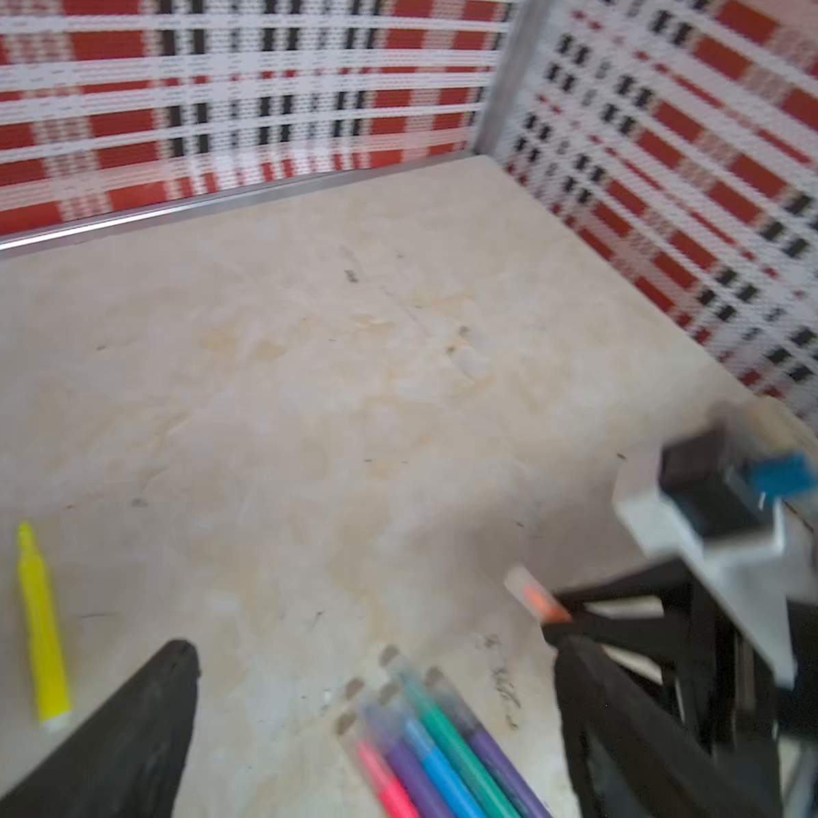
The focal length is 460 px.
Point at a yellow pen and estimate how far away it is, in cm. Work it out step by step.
Location: (32, 569)
Opposite edges: (23, 522), (57, 729)
Size in the image = √((57 - 23)² + (729 - 522)²) = 210 px
Actual size ≈ 12.2 cm
Depth = focal length · actual size / size in the image = 460 · 12.2 / 210 = 26.7 cm
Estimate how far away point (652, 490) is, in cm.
17.9
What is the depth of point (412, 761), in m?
0.284
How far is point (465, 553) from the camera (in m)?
0.375
